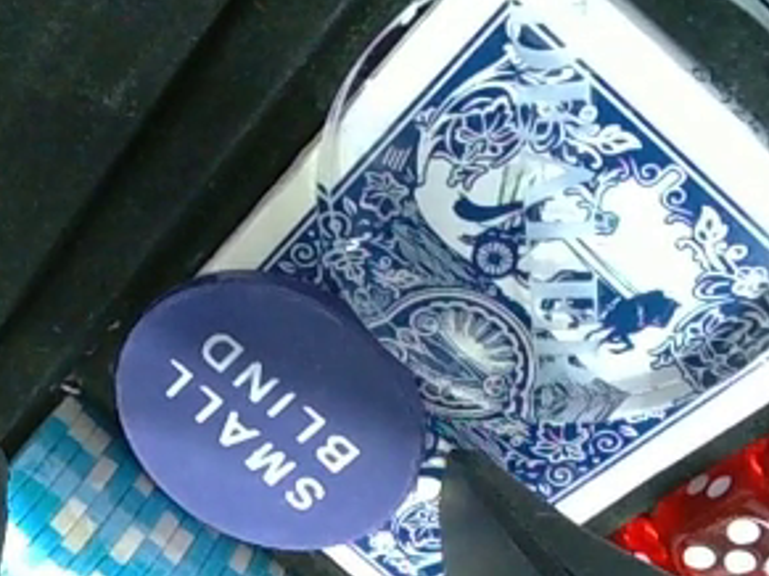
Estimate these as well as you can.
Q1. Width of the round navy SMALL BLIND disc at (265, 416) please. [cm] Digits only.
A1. 4.8

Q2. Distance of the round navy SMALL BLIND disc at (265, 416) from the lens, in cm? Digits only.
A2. 15.3

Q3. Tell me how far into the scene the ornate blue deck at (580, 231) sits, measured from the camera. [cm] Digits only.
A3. 12.2

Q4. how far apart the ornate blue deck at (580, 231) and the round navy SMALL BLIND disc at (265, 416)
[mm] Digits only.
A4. 54

